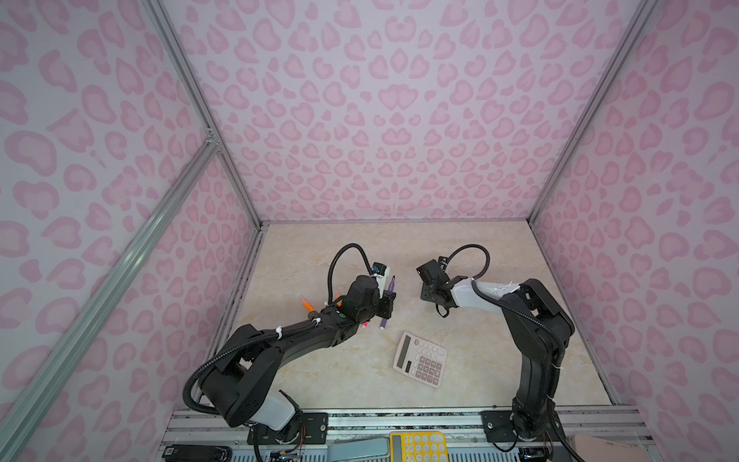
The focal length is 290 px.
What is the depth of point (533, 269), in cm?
107.5
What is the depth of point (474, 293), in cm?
64.7
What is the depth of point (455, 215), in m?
1.255
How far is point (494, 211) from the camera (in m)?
1.234
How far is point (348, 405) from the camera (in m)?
0.793
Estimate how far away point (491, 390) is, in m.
0.816
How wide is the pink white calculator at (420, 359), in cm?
14.8
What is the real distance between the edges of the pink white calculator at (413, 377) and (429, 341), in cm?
11.4
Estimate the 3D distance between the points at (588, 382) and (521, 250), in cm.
48.5
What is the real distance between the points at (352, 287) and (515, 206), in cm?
88.2
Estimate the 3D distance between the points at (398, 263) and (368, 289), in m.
0.431
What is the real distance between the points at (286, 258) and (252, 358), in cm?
66.2
